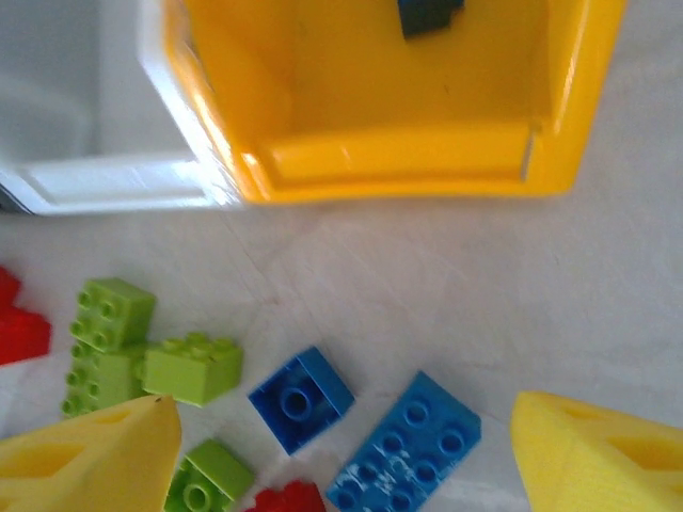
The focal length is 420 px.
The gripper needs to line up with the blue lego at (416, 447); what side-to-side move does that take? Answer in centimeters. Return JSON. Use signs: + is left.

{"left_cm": -2.9}

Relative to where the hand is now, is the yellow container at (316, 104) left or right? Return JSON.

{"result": "left"}

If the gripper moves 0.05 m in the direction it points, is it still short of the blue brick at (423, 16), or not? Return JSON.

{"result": true}

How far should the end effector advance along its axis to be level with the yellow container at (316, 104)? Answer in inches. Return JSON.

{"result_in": 5.2}

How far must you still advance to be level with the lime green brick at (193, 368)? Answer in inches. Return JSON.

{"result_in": 2.8}

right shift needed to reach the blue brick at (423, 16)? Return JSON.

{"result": true}

